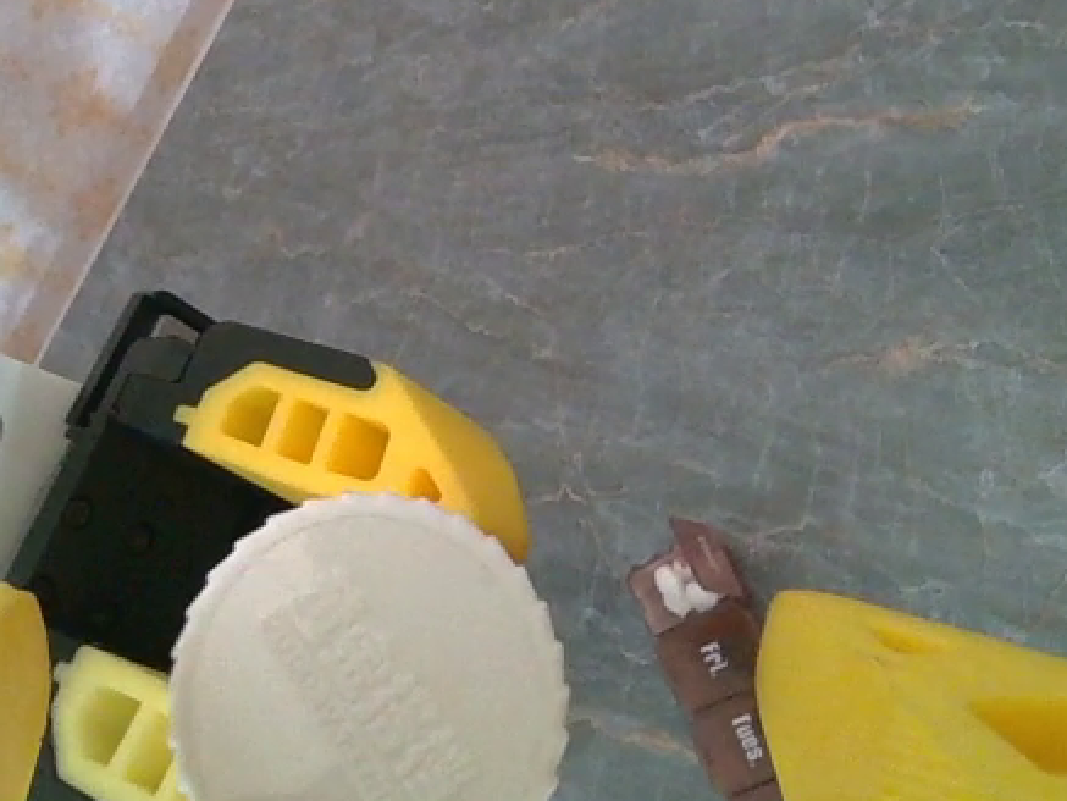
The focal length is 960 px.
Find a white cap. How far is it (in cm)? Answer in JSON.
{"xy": [372, 694], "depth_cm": 9.5}
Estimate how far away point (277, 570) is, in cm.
9.9
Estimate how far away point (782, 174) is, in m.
0.417
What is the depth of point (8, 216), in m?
0.766
